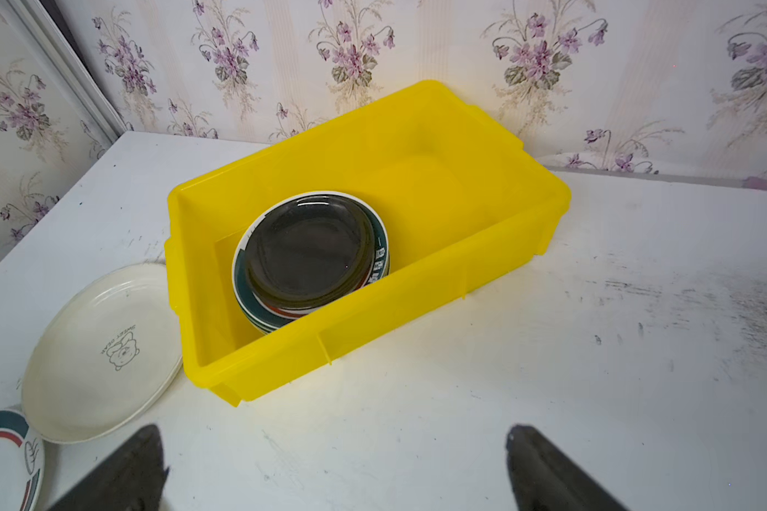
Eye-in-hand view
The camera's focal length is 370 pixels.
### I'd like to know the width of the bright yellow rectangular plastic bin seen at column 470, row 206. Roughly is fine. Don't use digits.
twenty-four centimetres

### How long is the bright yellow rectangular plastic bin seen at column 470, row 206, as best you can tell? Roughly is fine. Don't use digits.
thirty-seven centimetres

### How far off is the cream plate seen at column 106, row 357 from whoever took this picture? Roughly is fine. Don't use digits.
forty-four centimetres

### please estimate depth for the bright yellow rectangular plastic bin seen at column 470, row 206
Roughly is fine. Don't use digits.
forty-six centimetres

